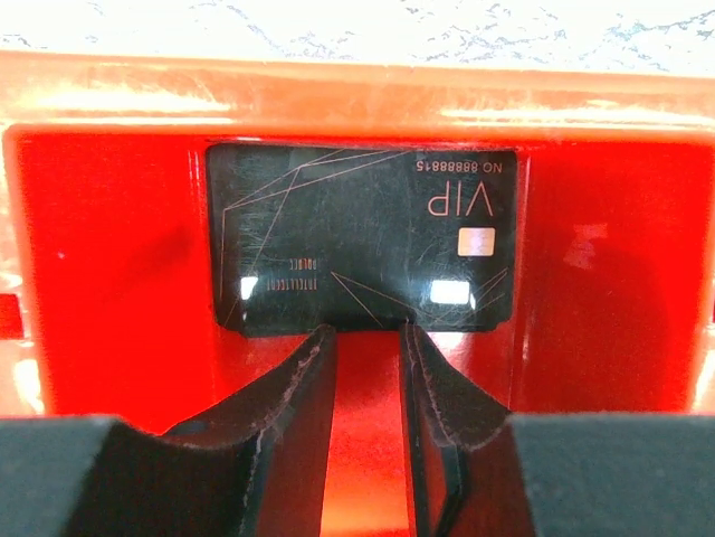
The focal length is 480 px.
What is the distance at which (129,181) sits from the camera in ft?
0.329

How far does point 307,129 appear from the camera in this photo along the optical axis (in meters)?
0.066

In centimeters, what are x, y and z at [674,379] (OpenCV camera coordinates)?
(5.5, 1.9, 8.0)

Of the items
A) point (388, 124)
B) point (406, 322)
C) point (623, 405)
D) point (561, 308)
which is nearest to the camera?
point (388, 124)

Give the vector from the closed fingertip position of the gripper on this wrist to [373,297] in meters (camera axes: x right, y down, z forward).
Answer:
(0.001, -0.012, -0.005)

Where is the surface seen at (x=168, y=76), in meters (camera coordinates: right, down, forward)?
(-0.025, -0.026, 0.067)

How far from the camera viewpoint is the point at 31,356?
0.255 ft

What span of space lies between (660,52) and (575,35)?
27mm

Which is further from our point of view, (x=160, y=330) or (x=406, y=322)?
(x=406, y=322)

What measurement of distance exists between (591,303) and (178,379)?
10.2cm

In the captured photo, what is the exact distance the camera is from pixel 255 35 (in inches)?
5.29

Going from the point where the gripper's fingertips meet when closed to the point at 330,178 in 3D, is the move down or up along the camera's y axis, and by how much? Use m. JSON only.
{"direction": "up", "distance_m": 0.045}

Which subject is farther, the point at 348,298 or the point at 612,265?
the point at 348,298

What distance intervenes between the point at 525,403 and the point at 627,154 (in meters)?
0.086

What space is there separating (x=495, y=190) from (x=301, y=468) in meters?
0.090

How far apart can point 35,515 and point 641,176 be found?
96mm

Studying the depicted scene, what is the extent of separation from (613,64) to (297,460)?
138 millimetres

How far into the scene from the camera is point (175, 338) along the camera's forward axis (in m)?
0.123

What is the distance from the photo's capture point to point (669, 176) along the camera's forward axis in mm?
78

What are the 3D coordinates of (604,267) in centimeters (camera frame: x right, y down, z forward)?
(5.3, 0.0, 10.0)

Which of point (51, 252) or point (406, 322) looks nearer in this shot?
point (51, 252)

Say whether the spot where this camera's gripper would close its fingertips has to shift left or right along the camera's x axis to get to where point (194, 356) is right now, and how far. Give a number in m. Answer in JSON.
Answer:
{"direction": "left", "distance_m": 0.048}

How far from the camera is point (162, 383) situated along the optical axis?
0.382 feet

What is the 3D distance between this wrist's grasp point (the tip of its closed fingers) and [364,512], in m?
0.069

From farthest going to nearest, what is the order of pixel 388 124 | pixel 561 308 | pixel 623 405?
1. pixel 561 308
2. pixel 623 405
3. pixel 388 124

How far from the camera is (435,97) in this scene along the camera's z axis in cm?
6.6

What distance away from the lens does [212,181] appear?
5.35 inches
